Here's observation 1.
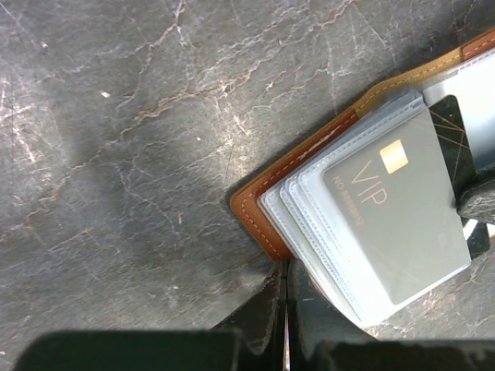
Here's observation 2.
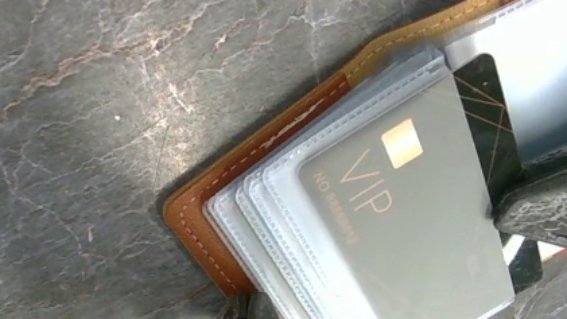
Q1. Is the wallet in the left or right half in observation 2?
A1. right

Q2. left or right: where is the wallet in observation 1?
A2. right

